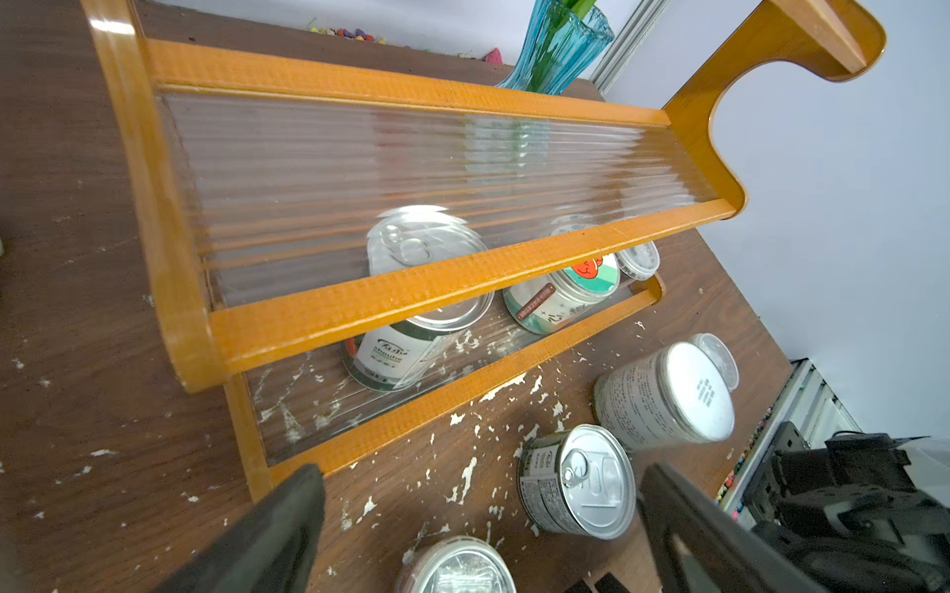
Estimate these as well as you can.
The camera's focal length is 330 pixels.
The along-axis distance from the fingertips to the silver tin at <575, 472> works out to 10.6 centimeters.
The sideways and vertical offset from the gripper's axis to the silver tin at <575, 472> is 7.3 centimeters to the right and 14.2 centimeters down.
